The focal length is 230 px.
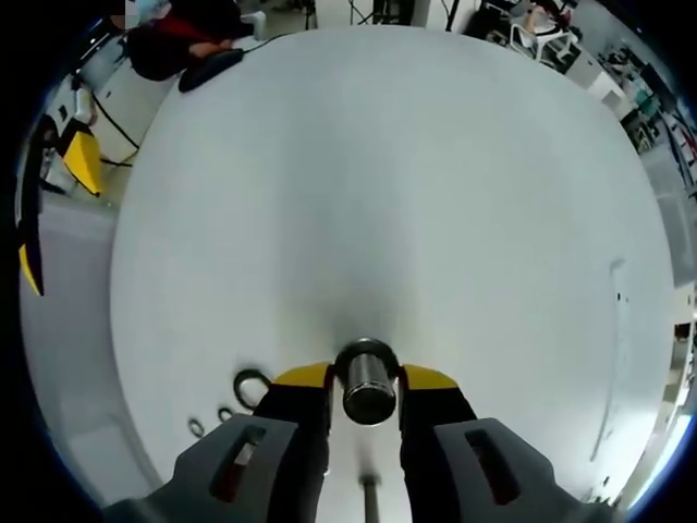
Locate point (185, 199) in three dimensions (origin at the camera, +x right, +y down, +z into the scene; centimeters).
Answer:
(-15.8, -6.1, 16.4)

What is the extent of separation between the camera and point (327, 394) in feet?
0.254

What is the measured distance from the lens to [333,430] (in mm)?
129

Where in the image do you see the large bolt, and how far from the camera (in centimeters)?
[369, 384], 7.9 centimeters

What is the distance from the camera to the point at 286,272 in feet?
0.492

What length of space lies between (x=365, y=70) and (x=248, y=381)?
0.320m

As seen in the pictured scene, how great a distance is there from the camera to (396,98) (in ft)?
0.593

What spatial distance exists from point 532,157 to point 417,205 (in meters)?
0.156

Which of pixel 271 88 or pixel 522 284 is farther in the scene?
pixel 271 88

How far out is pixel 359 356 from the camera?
0.393 feet

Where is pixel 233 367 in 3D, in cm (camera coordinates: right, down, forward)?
(-8.8, 7.3, 13.8)

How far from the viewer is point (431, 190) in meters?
0.160

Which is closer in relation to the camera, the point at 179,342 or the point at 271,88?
the point at 179,342

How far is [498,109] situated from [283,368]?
329mm

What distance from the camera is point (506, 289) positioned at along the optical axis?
0.478 ft

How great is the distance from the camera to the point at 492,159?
0.167 meters

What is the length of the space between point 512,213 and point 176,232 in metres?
0.289

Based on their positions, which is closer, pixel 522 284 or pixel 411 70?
pixel 522 284
